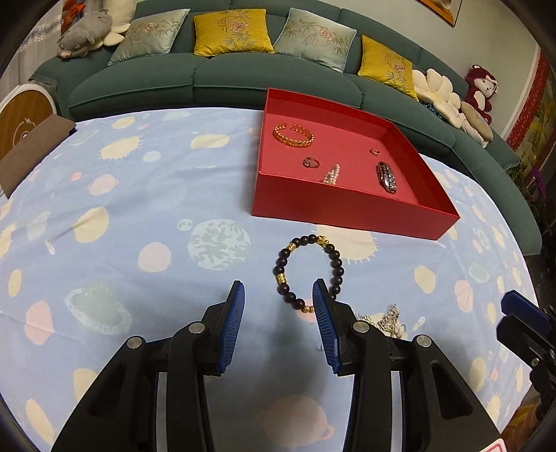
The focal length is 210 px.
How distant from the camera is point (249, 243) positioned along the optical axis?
0.175 meters

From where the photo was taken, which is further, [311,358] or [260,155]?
[260,155]

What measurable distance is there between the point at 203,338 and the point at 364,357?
0.194 feet

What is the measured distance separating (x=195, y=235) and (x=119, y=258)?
7.1 centimetres

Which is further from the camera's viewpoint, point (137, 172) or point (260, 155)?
point (137, 172)

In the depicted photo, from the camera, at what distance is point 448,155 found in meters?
0.918

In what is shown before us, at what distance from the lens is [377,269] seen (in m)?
0.184

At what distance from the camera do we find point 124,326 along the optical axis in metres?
0.113

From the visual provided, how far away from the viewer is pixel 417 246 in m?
0.213

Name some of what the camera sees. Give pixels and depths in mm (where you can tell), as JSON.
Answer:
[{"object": "red box", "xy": [351, 212], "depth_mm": 186}, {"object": "brown cloth", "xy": [28, 153]}]

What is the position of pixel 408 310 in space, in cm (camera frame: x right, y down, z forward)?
(11.9, 7.0, 16.4)

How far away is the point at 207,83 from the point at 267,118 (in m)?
0.569

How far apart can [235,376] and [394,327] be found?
0.132m

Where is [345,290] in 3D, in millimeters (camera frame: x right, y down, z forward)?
(54, 46, 166)

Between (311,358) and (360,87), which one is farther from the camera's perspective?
(360,87)

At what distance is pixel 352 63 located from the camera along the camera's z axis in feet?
3.085

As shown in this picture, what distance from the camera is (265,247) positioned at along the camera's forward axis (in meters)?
0.175

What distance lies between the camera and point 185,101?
2.287 feet
